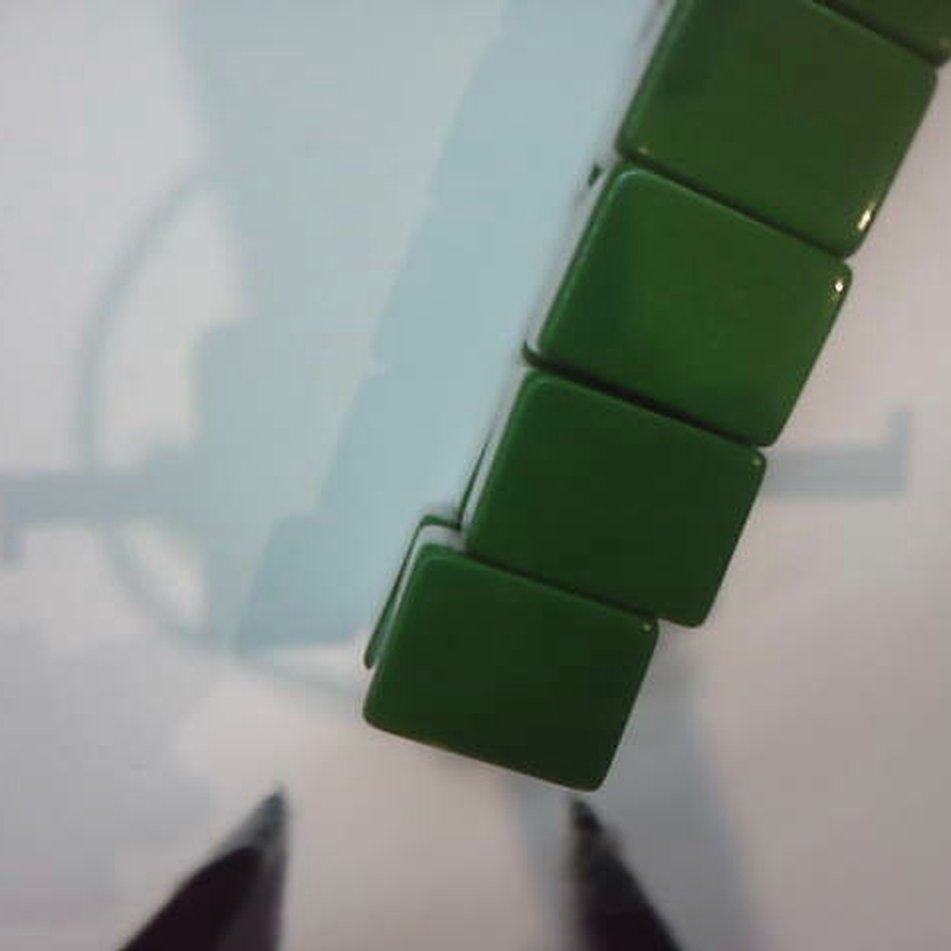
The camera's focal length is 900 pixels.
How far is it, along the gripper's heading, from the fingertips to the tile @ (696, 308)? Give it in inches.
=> Approx. 3.0 in
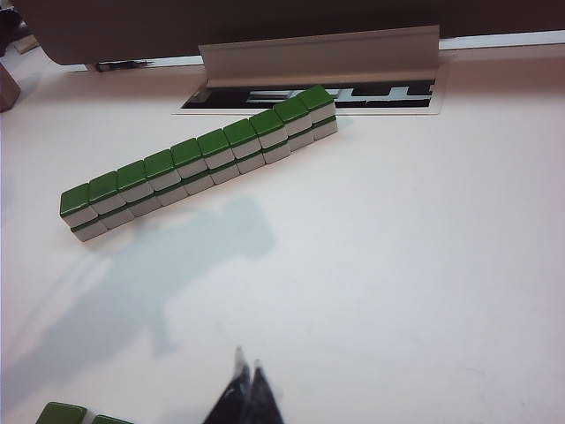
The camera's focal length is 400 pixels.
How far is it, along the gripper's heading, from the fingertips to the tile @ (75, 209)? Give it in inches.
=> Approx. 12.0 in
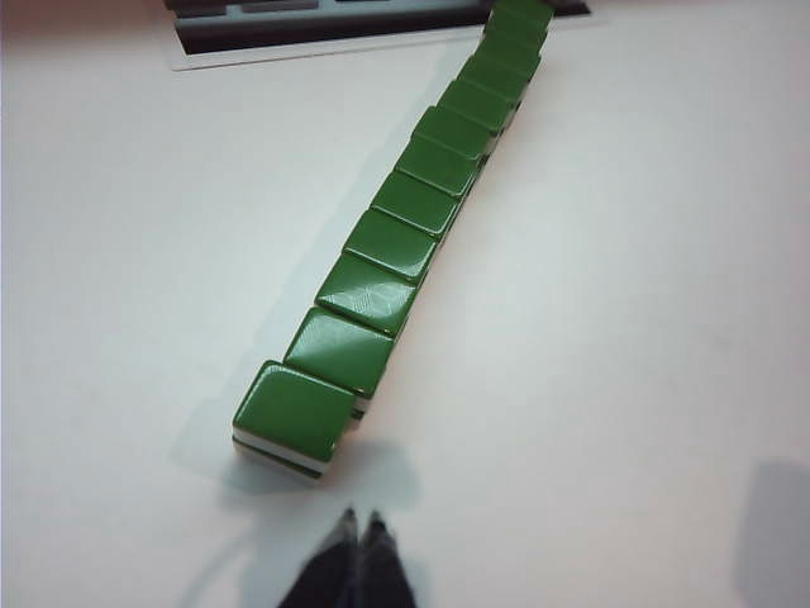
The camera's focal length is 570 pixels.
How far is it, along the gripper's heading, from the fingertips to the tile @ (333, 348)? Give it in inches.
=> Approx. 6.1 in
